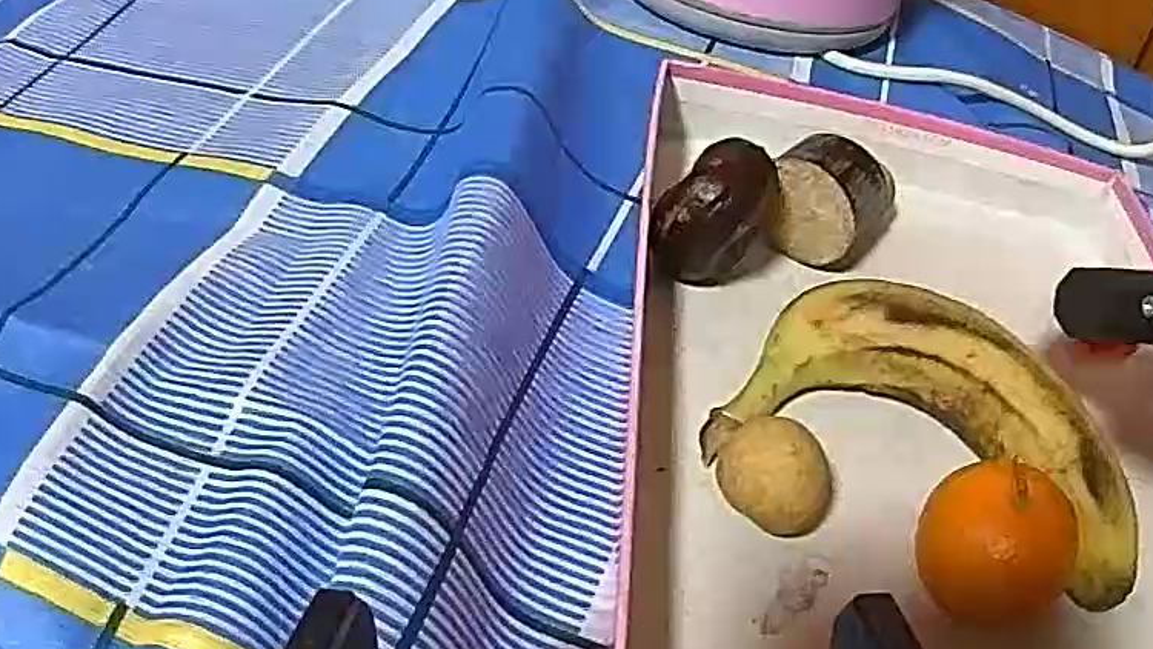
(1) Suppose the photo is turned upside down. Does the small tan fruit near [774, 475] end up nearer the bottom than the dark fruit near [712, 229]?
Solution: no
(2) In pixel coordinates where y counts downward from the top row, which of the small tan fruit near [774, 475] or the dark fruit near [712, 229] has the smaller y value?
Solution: the dark fruit
